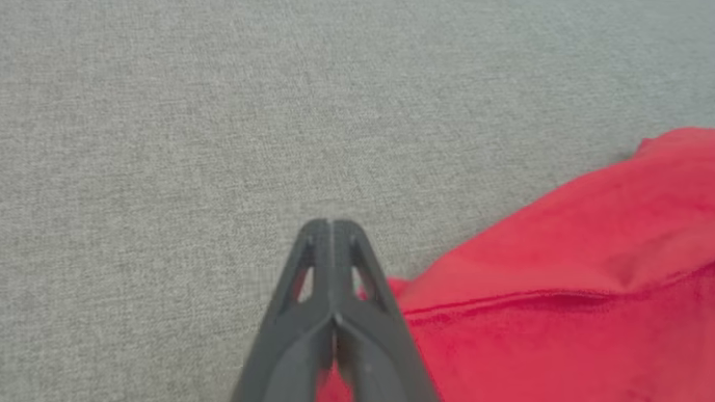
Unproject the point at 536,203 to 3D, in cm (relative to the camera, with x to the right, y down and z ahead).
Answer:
(6.0, 0.1, 17.2)

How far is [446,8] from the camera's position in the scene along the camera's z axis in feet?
0.949

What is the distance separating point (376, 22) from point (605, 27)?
148 mm

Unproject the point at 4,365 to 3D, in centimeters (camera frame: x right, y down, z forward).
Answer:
(-10.0, 4.7, 13.9)

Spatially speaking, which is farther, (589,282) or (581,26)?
(581,26)

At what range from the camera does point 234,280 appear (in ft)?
0.547

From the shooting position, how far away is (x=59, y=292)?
154 millimetres

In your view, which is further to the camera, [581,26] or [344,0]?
[581,26]

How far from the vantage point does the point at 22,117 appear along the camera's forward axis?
0.187 meters

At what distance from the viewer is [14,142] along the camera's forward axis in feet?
0.591

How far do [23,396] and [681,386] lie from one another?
0.189m

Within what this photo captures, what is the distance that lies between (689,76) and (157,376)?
0.317 metres

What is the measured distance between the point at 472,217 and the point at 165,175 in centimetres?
11.7

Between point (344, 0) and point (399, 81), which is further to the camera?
point (344, 0)

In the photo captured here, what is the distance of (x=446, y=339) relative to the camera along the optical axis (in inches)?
5.67

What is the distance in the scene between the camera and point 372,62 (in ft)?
0.802

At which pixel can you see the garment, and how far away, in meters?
(666, 301), 0.161 meters

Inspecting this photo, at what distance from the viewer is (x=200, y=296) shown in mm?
162
